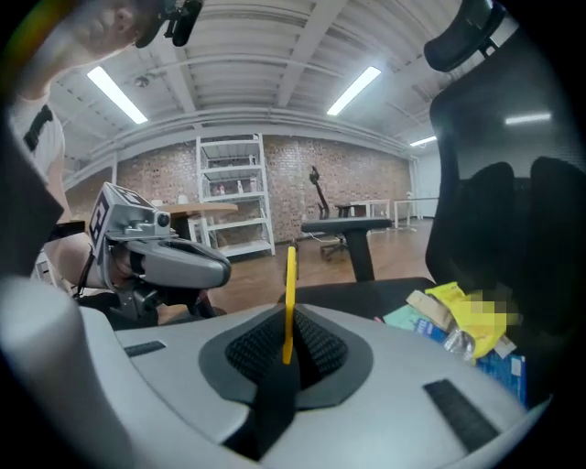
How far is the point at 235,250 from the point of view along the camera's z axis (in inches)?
78.67

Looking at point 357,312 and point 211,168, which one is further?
point 211,168

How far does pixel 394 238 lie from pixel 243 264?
2.501 meters

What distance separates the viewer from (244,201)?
91.91 inches

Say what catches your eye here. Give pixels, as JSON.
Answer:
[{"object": "thin yellow stick", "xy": [288, 293]}]

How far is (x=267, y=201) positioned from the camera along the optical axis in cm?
193.3

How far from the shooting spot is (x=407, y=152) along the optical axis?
324.9 cm

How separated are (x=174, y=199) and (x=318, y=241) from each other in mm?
2704

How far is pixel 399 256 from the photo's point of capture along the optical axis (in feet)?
4.609

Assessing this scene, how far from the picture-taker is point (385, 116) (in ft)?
7.805

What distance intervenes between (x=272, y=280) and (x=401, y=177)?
4.822 meters

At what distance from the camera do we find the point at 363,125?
8.817 ft

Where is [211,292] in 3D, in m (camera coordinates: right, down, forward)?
(-0.808, 0.603, 1.202)

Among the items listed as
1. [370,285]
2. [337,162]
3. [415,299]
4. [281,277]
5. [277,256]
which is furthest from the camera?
[337,162]

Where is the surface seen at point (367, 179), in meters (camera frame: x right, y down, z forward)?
(1.904, -1.319, 3.145)

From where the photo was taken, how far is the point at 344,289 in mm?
335

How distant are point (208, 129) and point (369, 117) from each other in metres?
3.529

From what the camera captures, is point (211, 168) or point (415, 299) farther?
point (211, 168)
